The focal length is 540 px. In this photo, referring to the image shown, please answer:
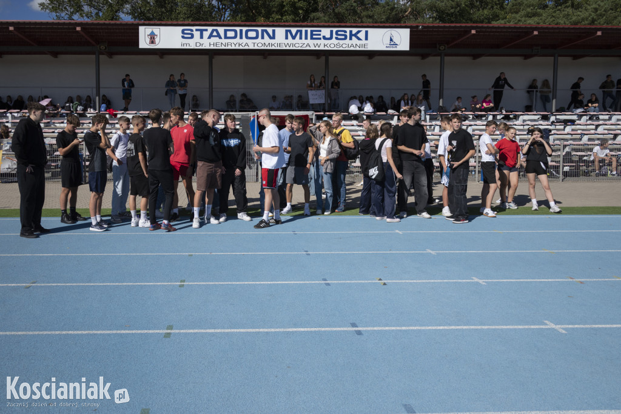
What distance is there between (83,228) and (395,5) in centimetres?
3443

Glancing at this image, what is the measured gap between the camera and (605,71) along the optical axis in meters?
27.2

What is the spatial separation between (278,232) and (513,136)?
562cm

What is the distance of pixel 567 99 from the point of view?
26875mm

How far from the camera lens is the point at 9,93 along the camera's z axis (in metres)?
24.7

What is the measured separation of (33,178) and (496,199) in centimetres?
996

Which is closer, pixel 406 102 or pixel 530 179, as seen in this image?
pixel 530 179

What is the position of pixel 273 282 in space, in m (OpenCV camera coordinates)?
(-0.43, 0.87, 6.20)

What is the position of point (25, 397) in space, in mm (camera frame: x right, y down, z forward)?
(-1869, 1247, 3512)

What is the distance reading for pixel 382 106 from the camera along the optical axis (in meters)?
23.7

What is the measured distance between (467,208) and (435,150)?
7.77m

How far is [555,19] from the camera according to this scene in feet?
124

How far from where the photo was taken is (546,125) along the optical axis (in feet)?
74.4

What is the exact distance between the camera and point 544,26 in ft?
72.6

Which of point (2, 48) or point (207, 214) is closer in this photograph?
point (207, 214)

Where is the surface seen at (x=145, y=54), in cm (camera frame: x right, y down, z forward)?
(-772, -717, 2514)

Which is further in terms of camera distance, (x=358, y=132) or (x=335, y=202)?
(x=358, y=132)

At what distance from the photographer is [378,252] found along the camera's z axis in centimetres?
773

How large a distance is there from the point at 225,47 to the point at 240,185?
12.0m

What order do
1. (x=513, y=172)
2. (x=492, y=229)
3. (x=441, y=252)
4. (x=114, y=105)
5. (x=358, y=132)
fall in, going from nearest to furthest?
1. (x=441, y=252)
2. (x=492, y=229)
3. (x=513, y=172)
4. (x=358, y=132)
5. (x=114, y=105)

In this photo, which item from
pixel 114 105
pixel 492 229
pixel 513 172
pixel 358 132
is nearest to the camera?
pixel 492 229

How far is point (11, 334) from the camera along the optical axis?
4.52 m

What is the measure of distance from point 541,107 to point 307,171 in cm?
2002
